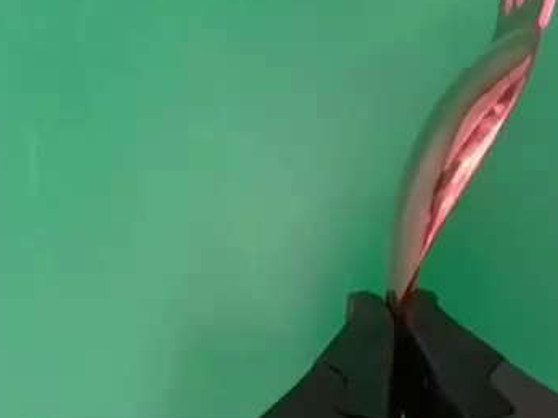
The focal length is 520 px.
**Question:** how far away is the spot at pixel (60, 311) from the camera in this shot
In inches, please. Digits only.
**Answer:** 6.0

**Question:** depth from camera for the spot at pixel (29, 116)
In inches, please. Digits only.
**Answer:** 6.3

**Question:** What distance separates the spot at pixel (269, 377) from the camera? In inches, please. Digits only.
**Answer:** 5.6

